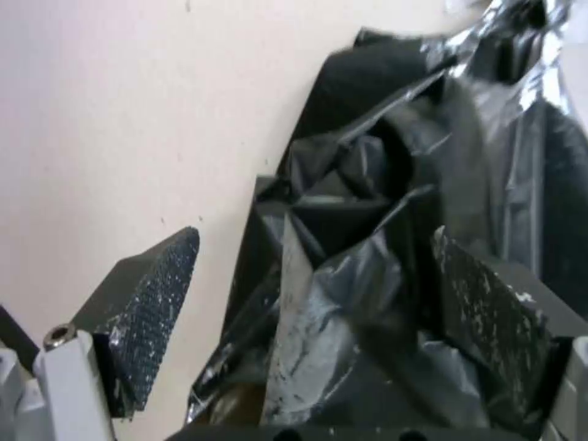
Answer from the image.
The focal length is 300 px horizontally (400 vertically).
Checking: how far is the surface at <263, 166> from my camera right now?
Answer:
The depth is 0.357 metres.
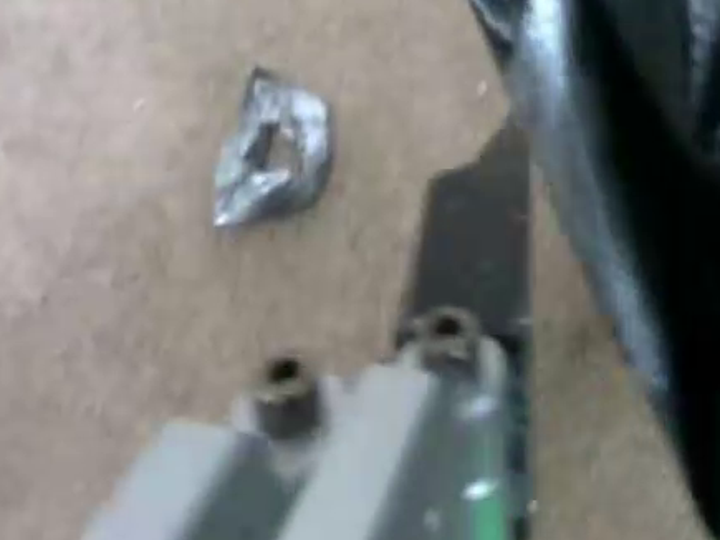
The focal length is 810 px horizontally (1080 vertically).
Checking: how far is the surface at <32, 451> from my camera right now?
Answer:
The depth is 0.359 metres.
